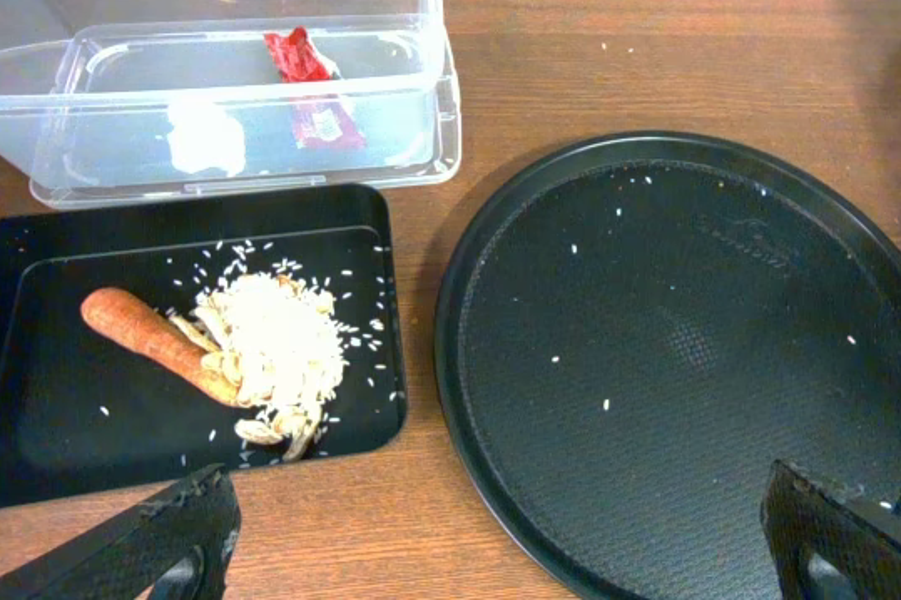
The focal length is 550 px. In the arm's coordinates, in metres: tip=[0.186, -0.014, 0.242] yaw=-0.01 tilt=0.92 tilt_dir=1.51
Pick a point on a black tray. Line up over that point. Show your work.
Black tray: pixel (52, 450)
Spot straight below the gripper: (473, 544)
Gap right in the image ≈ -0.257 m
Gap up in the image ≈ 0.049 m
Image right, in the arm's axes = (cos(yaw), sin(yaw)) = (cos(-0.01), sin(-0.01)) = (1.000, -0.010)
Image up, in the arm's axes = (-sin(yaw), cos(yaw)) = (0.010, 1.000)
Move = gap right × image right + gap up × image up = -0.257 × (1.000, -0.010) + 0.049 × (0.010, 1.000) = (-0.257, 0.052) m
Target = tip + move = (0.186, -0.014) + (-0.257, 0.052) = (-0.071, 0.038) m
Distance to move = √((-0.257)² + 0.052²) = 0.262 m
Lined up before the move (within 0.02 m)? 0.262 ≥ 0.02, so no
